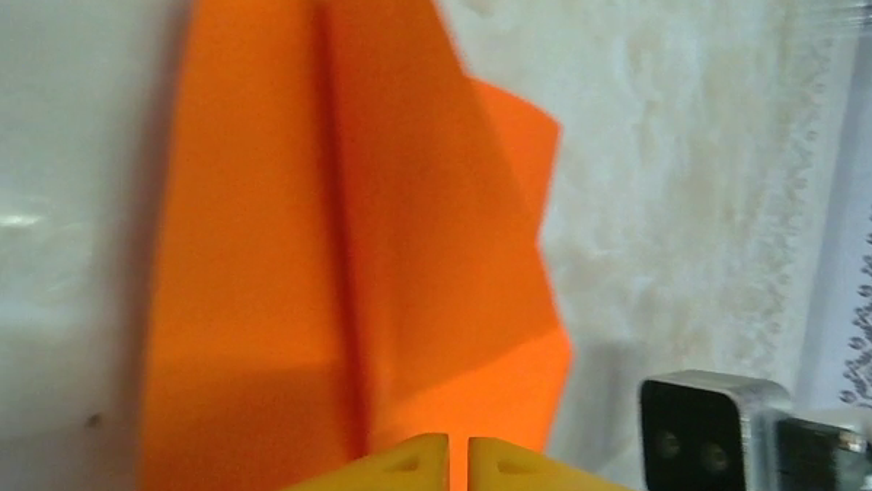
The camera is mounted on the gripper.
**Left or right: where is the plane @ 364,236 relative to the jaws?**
Left

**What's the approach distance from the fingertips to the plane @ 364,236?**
~2.0 cm

